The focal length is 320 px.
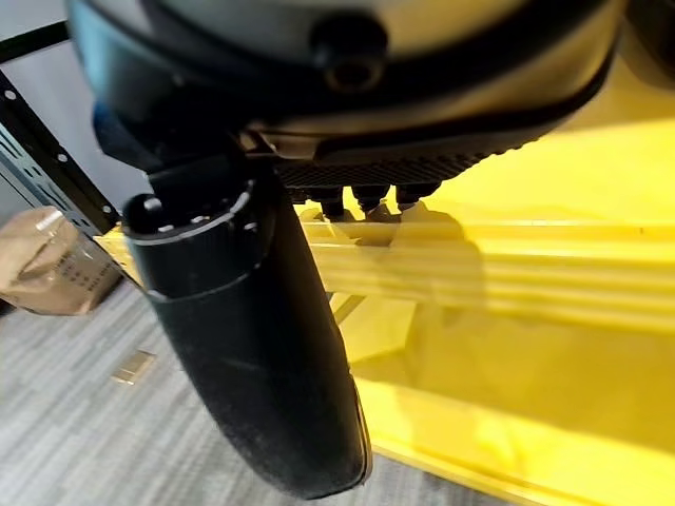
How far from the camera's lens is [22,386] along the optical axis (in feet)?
3.56

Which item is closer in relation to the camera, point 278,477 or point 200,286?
point 200,286

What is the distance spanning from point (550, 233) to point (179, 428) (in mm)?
931

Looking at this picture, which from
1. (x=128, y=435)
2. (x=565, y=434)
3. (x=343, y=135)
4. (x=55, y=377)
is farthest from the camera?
(x=55, y=377)

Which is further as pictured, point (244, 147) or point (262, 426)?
point (262, 426)

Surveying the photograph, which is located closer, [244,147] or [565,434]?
[244,147]

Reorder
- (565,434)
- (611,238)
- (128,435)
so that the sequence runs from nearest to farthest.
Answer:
(611,238)
(565,434)
(128,435)

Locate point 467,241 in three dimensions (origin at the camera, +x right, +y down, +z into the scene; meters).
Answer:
(0.063, -0.010, 0.156)

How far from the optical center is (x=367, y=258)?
0.18m

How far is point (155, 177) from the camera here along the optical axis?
6.1 cm

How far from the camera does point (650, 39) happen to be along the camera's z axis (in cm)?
17.1

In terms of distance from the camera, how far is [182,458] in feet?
2.43

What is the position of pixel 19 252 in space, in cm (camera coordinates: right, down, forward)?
(-120.9, -3.3, 118.1)

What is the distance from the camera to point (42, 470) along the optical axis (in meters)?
0.82

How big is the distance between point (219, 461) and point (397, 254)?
766mm

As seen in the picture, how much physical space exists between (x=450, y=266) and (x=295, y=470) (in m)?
0.11

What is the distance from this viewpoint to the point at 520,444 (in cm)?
41.3

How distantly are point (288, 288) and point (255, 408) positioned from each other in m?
0.04

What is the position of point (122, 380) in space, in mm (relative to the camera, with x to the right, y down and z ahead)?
(-666, 365, 970)

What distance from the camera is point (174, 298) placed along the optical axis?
0.06m

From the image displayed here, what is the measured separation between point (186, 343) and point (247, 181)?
38mm

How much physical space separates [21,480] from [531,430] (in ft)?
4.05

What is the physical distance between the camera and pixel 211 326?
6.7 centimetres
